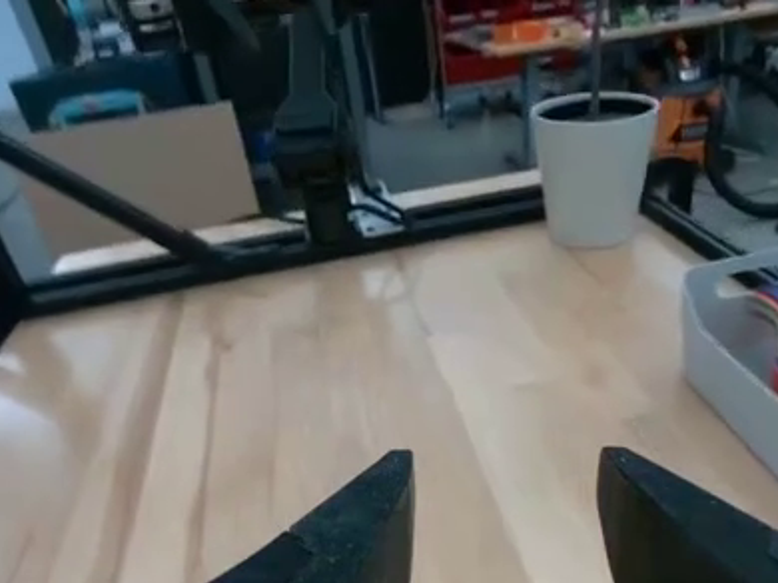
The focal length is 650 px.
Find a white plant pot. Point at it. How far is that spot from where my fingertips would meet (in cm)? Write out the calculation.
Where the fingertips would meet: at (506, 477), depth ≈ 10.9 cm
White plant pot: at (591, 152), depth ≈ 63.1 cm
Ahead = object depth - fingertip depth = 63.1 - 10.9 = 52.2 cm
Right of the fingertips ≈ 13.4 cm
Down from the fingertips ≈ -22.7 cm
Distance = √(ahead² + right² + down²) = √(52.2² + 13.4² + (-22.7)²) = 58.5 cm
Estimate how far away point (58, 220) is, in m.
2.034
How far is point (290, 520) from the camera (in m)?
0.417
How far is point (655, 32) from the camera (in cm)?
280.6
